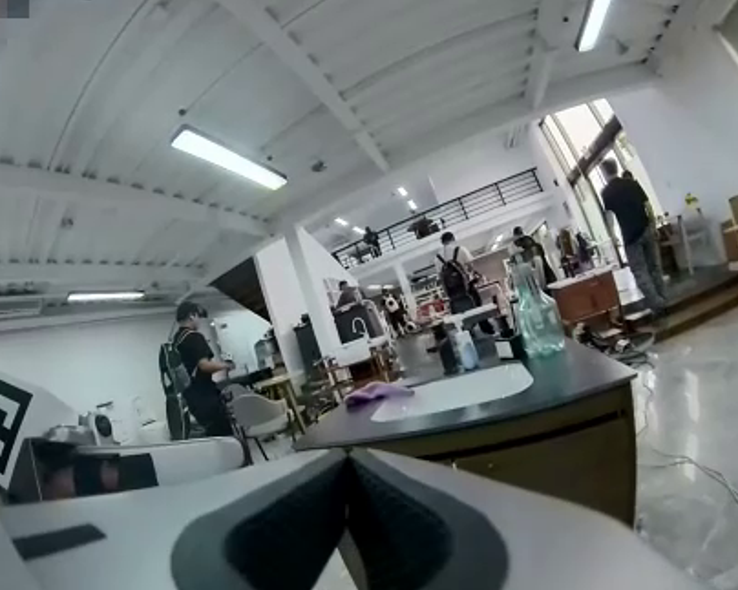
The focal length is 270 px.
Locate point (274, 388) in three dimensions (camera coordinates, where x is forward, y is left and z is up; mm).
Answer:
(3704, 1356, -1348)

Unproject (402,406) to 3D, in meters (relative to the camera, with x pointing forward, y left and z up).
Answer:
(0.752, -0.100, -0.319)

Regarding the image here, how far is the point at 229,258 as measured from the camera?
4045mm

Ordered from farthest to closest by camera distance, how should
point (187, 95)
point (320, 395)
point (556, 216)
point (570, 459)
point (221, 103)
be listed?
point (556, 216), point (320, 395), point (221, 103), point (187, 95), point (570, 459)

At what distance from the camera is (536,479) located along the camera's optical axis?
46.8 cm

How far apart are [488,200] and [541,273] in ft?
10.87

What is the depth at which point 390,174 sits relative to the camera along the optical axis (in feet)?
10.59

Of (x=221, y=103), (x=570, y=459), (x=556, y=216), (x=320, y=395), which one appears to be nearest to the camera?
(x=570, y=459)

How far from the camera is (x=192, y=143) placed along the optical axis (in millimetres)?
1561

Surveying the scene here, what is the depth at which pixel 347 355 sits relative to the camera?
9.146 feet

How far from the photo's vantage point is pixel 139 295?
3443 mm

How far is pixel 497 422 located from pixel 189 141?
2223mm

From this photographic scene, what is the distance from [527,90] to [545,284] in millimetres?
2185

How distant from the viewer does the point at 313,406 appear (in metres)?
3.29

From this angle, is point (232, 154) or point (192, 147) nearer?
point (192, 147)

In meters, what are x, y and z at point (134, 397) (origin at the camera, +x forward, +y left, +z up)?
(3.620, 4.047, -1.733)

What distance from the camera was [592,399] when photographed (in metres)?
0.43

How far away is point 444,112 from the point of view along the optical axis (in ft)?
8.88

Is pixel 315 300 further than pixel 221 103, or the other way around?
pixel 315 300

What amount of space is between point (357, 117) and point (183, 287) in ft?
13.48

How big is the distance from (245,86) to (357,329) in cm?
286.9

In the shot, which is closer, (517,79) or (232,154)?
(232,154)

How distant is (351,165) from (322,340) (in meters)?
2.26
